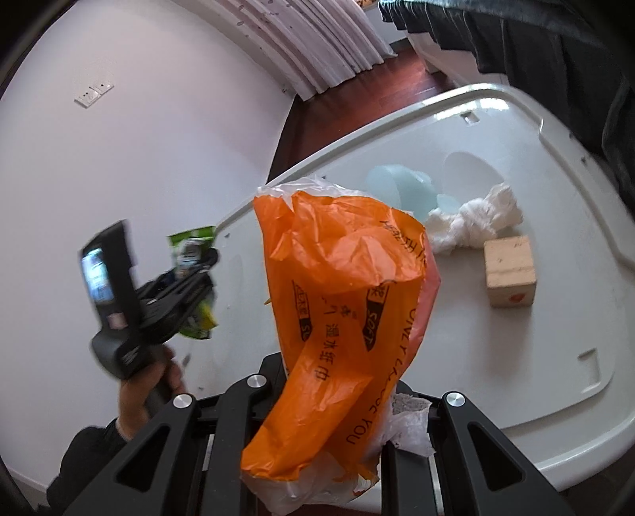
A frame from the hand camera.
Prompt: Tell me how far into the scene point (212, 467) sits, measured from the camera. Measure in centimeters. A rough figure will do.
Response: 4 centimeters

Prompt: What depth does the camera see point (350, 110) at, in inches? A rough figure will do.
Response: 45 inches

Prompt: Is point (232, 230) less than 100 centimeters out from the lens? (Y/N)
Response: Y

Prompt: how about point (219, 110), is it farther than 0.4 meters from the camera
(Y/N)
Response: Y

